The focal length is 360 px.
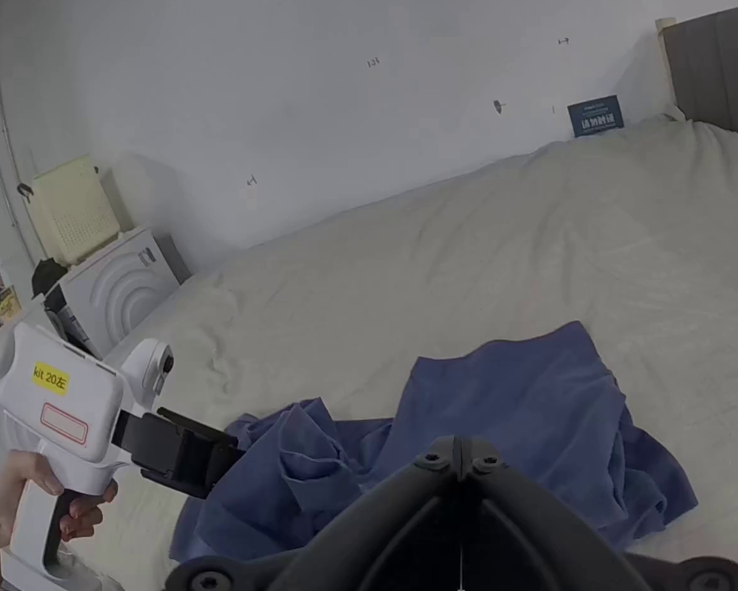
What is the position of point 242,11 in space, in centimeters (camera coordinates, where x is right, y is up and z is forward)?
(-55.0, 103.1, 104.7)

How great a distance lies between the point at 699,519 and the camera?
0.377ft

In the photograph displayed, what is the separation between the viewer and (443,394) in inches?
11.49

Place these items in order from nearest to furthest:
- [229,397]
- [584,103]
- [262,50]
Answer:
[229,397]
[584,103]
[262,50]

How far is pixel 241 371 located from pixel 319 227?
0.742m

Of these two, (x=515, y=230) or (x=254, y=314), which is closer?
(x=515, y=230)

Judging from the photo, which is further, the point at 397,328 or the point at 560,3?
the point at 560,3

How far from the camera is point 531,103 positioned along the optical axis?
3.109 feet

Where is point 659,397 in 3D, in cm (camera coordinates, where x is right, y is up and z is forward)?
(19.9, -7.7, 18.9)

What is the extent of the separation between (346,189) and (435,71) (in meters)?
0.521

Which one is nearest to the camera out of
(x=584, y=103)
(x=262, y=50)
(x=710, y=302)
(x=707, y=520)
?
(x=707, y=520)

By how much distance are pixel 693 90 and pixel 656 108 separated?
0.815 ft

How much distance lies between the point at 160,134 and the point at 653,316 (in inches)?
73.00

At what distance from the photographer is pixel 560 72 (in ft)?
2.840

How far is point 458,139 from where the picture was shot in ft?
3.551

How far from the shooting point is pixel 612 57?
776mm

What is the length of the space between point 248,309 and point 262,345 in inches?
7.87

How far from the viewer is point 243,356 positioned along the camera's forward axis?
559mm

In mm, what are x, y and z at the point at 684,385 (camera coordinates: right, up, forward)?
(218, -69, 182)

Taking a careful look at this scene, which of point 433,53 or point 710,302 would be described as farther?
point 433,53

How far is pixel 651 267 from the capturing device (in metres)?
0.290

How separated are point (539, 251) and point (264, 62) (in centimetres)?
123.6

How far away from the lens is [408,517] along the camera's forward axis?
0.228ft
